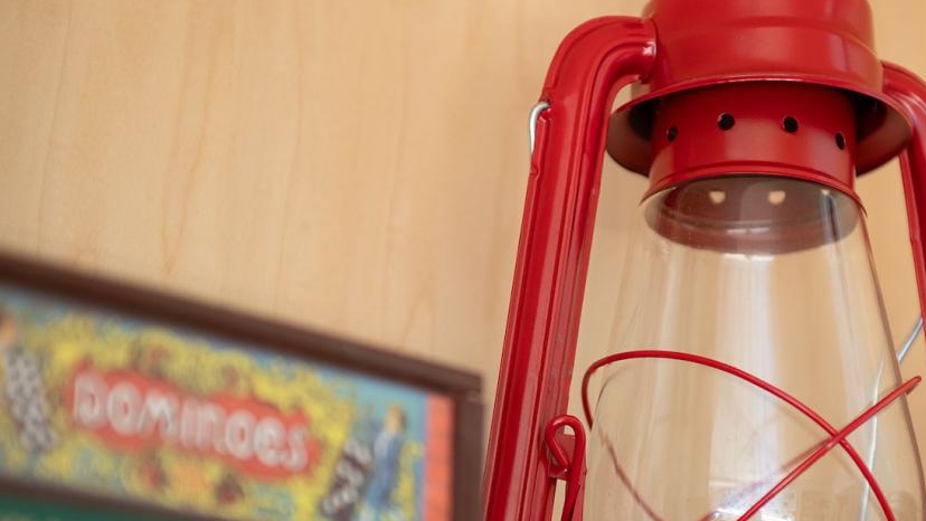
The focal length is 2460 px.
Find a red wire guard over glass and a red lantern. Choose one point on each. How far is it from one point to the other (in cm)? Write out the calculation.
Red wire guard over glass: pixel (769, 493), depth ≈ 68.4 cm
Red lantern: pixel (764, 388), depth ≈ 69.9 cm
Difference across the image ≈ 2.9 cm
Depth difference = 69.9 - 68.4 = 1.5 cm
Total distance = sqrt(difference across the image^2 + depth difference^2) = sqrt(2.9^2 + 1.5^2) = 3.3 cm
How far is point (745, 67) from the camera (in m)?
0.71
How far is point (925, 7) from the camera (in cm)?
95.7
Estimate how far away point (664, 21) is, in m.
0.73
